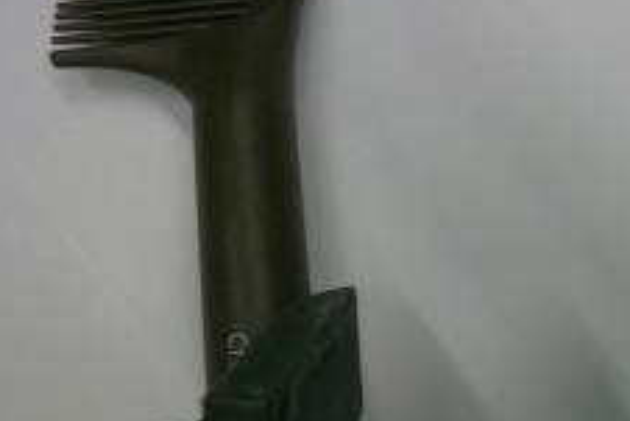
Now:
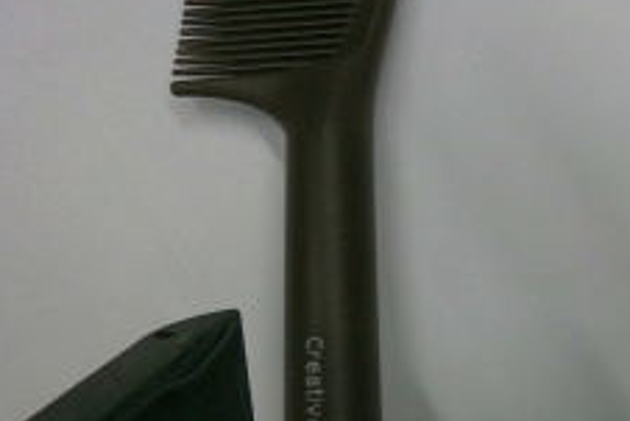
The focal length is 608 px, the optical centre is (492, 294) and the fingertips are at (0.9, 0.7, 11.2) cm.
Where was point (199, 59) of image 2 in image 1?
[82, 25]
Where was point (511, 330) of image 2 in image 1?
[454, 315]
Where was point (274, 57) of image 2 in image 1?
[171, 19]
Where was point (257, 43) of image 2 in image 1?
[150, 4]
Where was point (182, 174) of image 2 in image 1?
[73, 158]
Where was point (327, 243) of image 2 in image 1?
[245, 227]
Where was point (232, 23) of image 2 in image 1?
out of view
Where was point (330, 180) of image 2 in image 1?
[244, 154]
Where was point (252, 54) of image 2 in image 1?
[144, 17]
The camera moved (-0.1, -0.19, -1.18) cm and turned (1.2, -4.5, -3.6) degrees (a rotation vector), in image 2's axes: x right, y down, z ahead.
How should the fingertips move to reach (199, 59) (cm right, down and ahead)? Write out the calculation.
In image 1: (82, 25)
Lens distortion: small
Corrected for the turn = (82, 25) rotated by (-1.2, 4.5, 3.6) degrees = (167, 30)
Parallax in x = 167 - 199 = -32 px
Pixels from centre = 167 - 492 = -325 px
Depth = (focal length * move right - pixels from centre * move ahead) / parallax = (608 * (-0.1) - (-325) * (-1.18)) / (-32) = (-60.8 - 383.5) / (-32) = -444.3 / (-32) = 13.9 cm
Right of the camera = (x - centre x) * depth / focal length = (199 - 492) * 13.9 / 608 = -6.7 cm
Down from the camera = (y - centre y) * depth / focal length = (59 - 294) * 13.9 / 608 = -5.4 cm
Offset = (right, down, depth) - fingertips = (-6.7, -5.4, 13.9) - (0.9, 0.7, 11.2) = (-7.6, -6.1, 2.7) cm
Would the fingertips close on that exact spot? no
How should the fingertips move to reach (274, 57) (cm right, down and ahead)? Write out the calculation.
In image 1: (171, 19)
Lens distortion: small
Corrected for the turn = (171, 19) rotated by (-1.2, 4.5, 3.6) degrees = (249, 26)
Parallax in y = 26 - 57 = -31 px
Pixels from centre = 26 - 294 = -268 px
Depth = (focal length * move down - pixels from centre * move ahead) / parallax = (608 * (-0.19) - (-268) * (-1.18)) / (-31) = (-115.52 - 316.24) / (-31) = -431.76 / (-31) = 13.9 cm
Right of the camera = (x - centre x) * depth / focal length = (274 - 492) * 13.9 / 608 = -5.0 cm
Down from the camera = (y - centre y) * depth / focal length = (57 - 294) * 13.9 / 608 = -5.4 cm
Offset = (right, down, depth) - fingertips = (-5.0, -5.4, 13.9) - (0.9, 0.7, 11.2) = (-5.9, -6.1, 2.7) cm
Would the fingertips close on that exact spot? no
